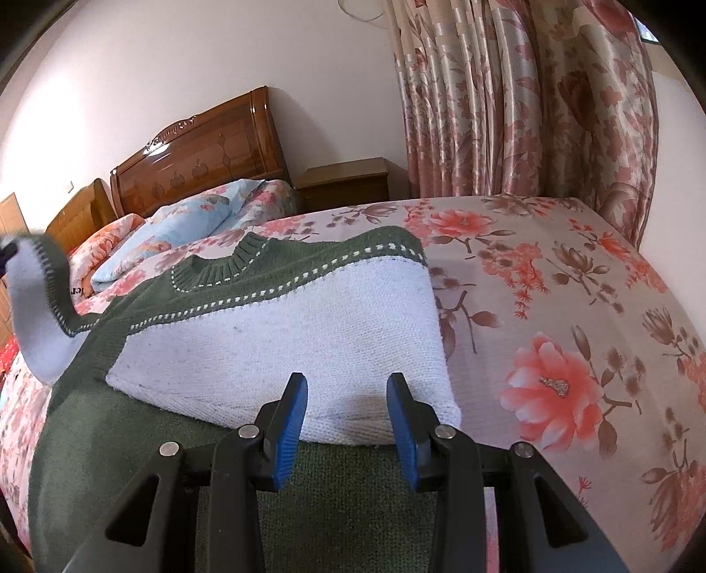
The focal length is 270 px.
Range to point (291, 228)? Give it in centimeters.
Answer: 34.0 cm
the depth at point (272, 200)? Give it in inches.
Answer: 47.2 in
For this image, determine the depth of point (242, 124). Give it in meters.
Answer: 1.224 m
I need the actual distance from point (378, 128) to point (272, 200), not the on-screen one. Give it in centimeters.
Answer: 74.7 cm
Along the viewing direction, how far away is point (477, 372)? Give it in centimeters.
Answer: 14.6 cm
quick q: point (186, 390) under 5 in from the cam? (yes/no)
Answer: no
